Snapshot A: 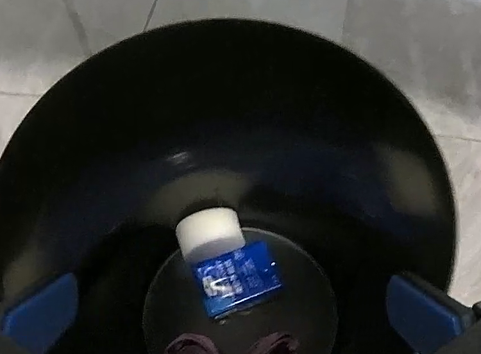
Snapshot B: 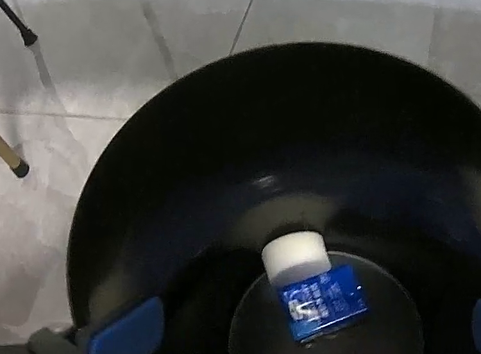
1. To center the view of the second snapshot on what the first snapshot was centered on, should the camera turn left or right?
right
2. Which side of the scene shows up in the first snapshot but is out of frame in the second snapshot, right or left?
right
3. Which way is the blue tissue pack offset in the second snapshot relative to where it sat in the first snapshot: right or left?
right
